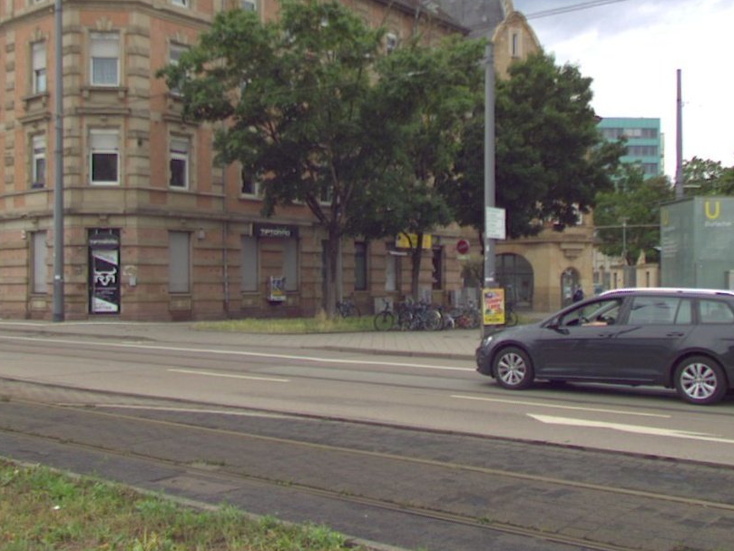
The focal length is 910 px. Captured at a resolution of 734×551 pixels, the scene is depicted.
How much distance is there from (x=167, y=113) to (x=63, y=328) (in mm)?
8919

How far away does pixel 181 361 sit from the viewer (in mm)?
18633

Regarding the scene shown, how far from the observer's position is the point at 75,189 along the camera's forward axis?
32646 mm

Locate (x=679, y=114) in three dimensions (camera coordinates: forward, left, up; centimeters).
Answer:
(4976, -1668, 838)

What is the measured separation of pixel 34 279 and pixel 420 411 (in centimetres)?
2731

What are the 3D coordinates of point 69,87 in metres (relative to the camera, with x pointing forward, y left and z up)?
(32.70, 11.00, 6.72)

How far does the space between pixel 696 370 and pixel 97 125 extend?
85.6ft

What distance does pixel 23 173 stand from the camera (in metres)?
34.5

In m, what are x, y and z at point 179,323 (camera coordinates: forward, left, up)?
(34.76, 7.33, -1.83)

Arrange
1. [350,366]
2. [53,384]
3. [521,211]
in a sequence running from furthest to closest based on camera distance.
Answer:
[521,211], [350,366], [53,384]

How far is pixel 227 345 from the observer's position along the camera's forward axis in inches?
954

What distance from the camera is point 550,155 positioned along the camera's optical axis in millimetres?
37982

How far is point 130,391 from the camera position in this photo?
1290 centimetres

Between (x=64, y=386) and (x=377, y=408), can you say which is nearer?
(x=377, y=408)

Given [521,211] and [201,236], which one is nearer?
[201,236]

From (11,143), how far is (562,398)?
94.3 ft

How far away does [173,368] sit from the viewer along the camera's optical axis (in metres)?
17.1

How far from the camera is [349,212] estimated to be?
3478 centimetres

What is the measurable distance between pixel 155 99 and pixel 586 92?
59.7 ft

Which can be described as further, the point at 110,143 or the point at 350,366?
the point at 110,143

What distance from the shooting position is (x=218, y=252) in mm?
36292

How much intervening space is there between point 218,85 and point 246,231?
10601 millimetres

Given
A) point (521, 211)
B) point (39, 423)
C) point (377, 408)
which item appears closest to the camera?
point (39, 423)
